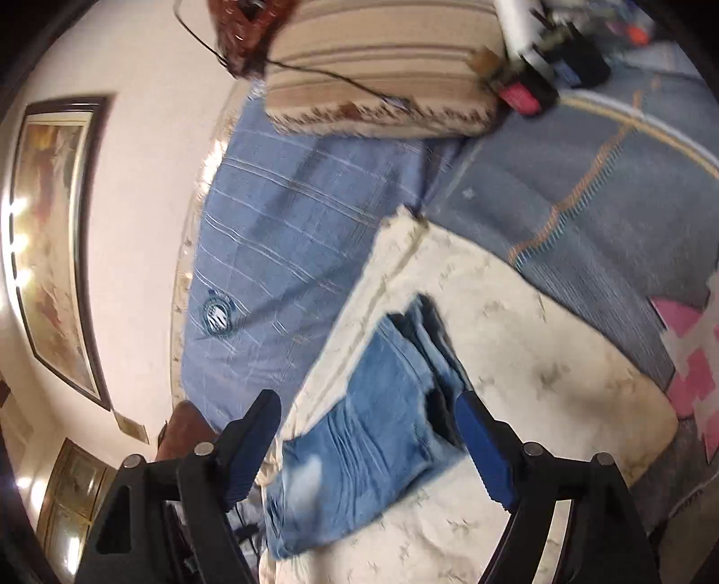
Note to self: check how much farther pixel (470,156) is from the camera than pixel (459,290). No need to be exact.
I'd say 3in.
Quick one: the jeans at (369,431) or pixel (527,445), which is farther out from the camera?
The jeans at (369,431) is further away.
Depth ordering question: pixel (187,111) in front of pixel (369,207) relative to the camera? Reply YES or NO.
NO.
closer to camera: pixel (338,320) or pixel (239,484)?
It looks like pixel (239,484) is nearer.
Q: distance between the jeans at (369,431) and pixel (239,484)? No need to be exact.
Roughly 9in in a straight line.
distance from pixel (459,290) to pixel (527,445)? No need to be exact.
About 7in, straight-line.
